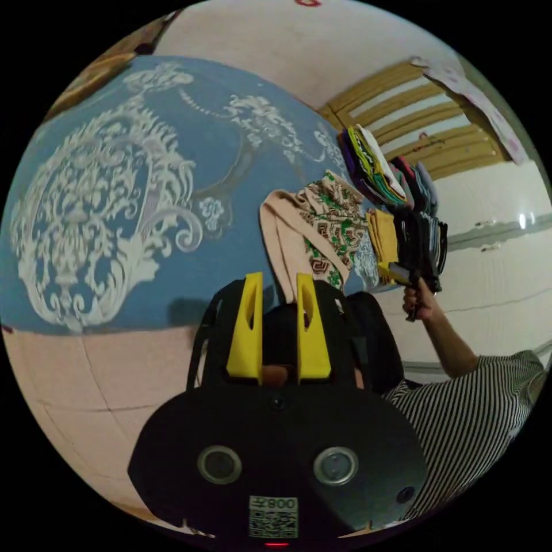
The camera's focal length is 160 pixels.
What is the distance between the camera and the surface at (x=329, y=216) in cm?
=> About 42.1 cm.
What is the distance between the camera and the surface at (x=177, y=160) in cm?
=> About 21.0 cm.
What is the distance between the camera and the surface at (x=186, y=351) in cm?
=> About 66.1 cm.
What is the distance between the camera and the surface at (x=135, y=297) in cm?
=> About 15.9 cm.
What is the distance between the camera and the surface at (x=417, y=217) in cm?
=> About 79.9 cm.
What is the distance between the camera and the surface at (x=287, y=169) in cm?
=> About 37.5 cm.
Tell me how far into the scene the surface at (x=316, y=265) sits, measured from the camera. I need it in cm.
=> About 33.5 cm.
The surface at (x=287, y=169) to the surface at (x=329, y=216), how far in cm?
=> About 17.6 cm.
